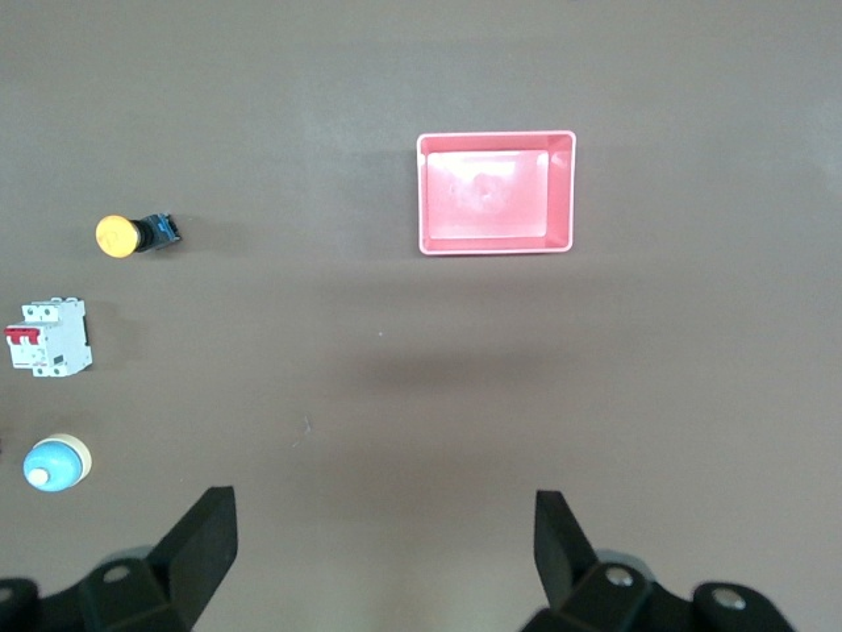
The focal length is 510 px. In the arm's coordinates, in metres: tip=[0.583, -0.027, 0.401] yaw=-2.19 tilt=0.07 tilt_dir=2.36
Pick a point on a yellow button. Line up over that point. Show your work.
Yellow button: at (119, 237)
Spot straight below the gripper: (415, 303)
Gap right in the image ~ -0.272 m
Gap up in the image ~ 0.079 m
Image right, in the arm's axes = (cos(yaw), sin(yaw)) = (cos(-2.19), sin(-2.19)) = (-0.580, -0.814)
Image up, in the arm's axes = (-sin(yaw), cos(yaw)) = (0.814, -0.580)
Move = gap right * image right + gap up * image up = -0.272 * (-0.580, -0.814) + 0.079 * (0.814, -0.580) = (0.222, 0.176) m
Goal = tip + move = (0.583, -0.027) + (0.222, 0.176) = (0.805, 0.149) m
Length of the move = sqrt(0.222**2 + 0.176**2) = 0.283 m
Lined up to begin with (within 0.02 m)? 0.283 >= 0.02, so no
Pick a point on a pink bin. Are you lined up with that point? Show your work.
Pink bin: at (495, 191)
Spot straight below the gripper: (415, 303)
Gap right in the image ~ 0.087 m
Gap up in the image ~ 0.120 m
Image right, in the arm's axes = (cos(yaw), sin(yaw)) = (cos(-2.19), sin(-2.19)) = (-0.580, -0.814)
Image up, in the arm's axes = (-sin(yaw), cos(yaw)) = (0.814, -0.580)
Move = gap right * image right + gap up * image up = 0.087 * (-0.580, -0.814) + 0.120 * (0.814, -0.580) = (0.047, -0.140) m
Goal = tip + move = (0.583, -0.027) + (0.047, -0.140) = (0.630, -0.167) m
Length of the move = sqrt(0.047**2 + (-0.140)**2) = 0.148 m
Lined up (within 0.02 m)? 0.148 >= 0.02, so no
